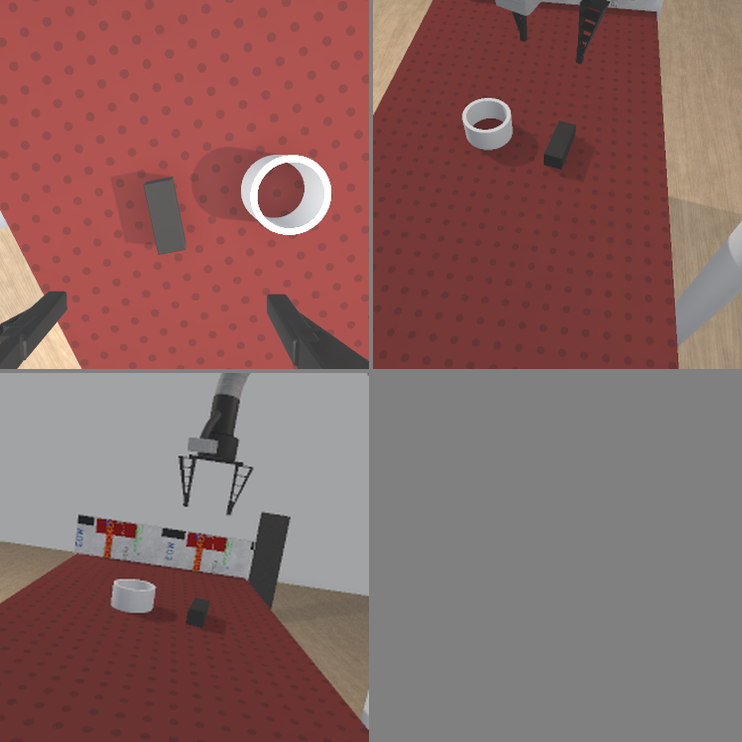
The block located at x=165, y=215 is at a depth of 30 cm.
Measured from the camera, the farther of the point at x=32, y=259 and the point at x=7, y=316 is the point at x=7, y=316.
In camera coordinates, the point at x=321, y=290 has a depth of 35 cm.
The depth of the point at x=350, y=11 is 31 cm.
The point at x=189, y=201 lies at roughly 34 cm from the camera.
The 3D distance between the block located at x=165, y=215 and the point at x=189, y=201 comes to 5 cm.
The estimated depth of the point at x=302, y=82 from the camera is 32 cm.
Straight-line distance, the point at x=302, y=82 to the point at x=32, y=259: 42 cm.
